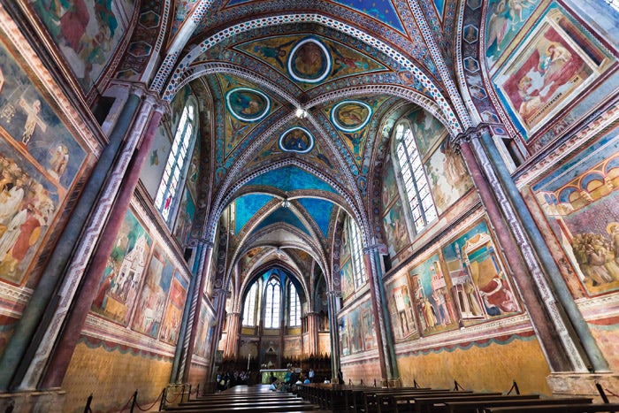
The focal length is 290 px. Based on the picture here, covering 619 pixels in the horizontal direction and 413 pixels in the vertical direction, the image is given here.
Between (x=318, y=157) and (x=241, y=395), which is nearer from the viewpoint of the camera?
(x=241, y=395)

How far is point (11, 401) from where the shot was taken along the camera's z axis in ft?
11.6

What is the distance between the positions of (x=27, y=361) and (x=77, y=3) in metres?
6.22

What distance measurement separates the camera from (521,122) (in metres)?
7.49

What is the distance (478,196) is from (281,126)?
962 cm

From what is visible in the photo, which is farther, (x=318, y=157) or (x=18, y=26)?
(x=318, y=157)

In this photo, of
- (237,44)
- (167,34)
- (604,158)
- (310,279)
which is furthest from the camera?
(310,279)

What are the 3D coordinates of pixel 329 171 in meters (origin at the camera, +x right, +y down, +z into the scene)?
(1.12, -2.00, 16.09)

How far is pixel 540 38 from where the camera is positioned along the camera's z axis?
23.0ft

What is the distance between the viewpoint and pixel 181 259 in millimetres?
10844

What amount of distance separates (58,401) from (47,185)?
10.2 feet

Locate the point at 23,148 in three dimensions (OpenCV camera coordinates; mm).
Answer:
(-3999, -816, 3988)

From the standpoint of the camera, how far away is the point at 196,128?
1236 centimetres

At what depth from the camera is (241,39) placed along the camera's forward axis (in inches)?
414

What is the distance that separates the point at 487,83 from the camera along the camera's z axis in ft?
28.2

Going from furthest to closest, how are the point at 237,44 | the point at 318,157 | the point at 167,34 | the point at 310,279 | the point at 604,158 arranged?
the point at 310,279, the point at 318,157, the point at 237,44, the point at 167,34, the point at 604,158

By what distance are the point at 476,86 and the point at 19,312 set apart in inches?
454

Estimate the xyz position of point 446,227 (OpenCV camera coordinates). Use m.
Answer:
(4.47, 0.69, 9.33)

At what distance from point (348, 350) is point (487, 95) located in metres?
15.9

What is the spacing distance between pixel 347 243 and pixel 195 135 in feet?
39.5

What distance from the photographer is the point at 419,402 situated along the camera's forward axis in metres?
3.97

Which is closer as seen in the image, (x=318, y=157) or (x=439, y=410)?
(x=439, y=410)

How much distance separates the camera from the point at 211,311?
17031mm
